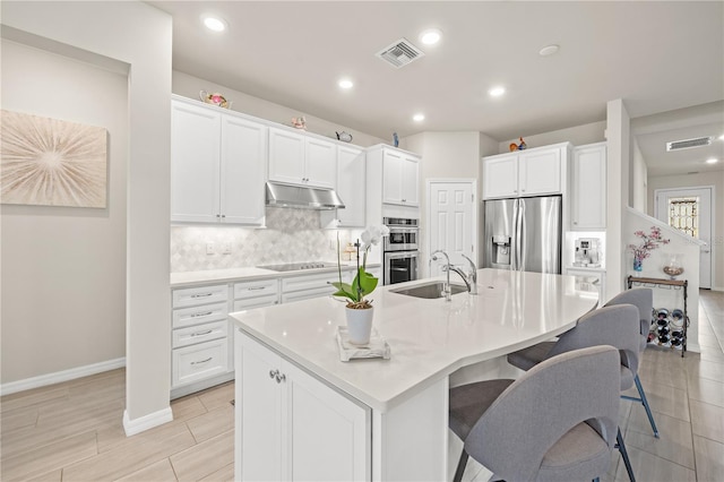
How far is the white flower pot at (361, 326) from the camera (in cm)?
105.0
